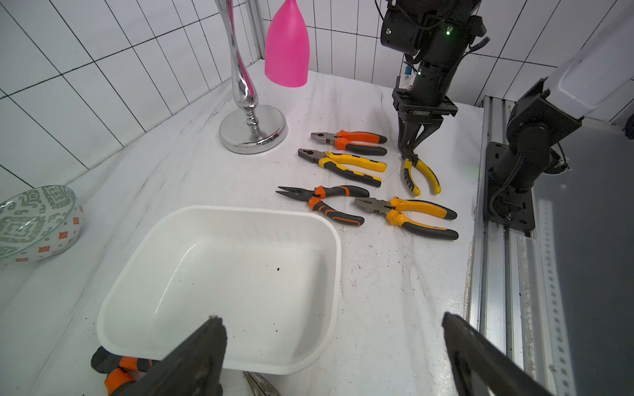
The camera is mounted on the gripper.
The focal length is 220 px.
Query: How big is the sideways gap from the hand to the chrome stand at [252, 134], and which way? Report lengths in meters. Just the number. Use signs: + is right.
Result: -0.158
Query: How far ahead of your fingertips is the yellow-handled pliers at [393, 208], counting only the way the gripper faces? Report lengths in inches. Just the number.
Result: 9.9
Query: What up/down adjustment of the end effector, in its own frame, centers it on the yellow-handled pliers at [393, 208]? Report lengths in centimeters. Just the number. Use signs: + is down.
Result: 8.8
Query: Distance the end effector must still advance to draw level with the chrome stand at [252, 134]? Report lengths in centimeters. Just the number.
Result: 40.8
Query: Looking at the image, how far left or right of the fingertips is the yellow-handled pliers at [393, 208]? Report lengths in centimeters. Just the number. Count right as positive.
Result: 10.5
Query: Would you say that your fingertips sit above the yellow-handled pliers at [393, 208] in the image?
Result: no
